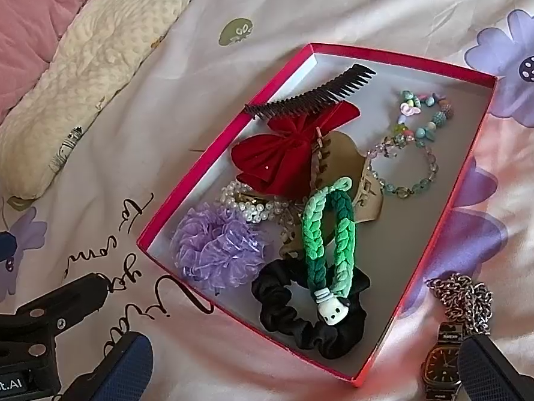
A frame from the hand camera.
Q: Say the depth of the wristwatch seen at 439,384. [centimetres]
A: Close to 19.7 centimetres.
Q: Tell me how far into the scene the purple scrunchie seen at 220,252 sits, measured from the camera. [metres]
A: Close to 0.257 metres.
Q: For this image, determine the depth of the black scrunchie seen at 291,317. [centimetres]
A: It's about 22.4 centimetres away.
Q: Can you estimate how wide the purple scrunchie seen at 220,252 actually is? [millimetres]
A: 63 millimetres
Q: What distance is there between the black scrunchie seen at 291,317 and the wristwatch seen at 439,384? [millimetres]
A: Around 100 millimetres.
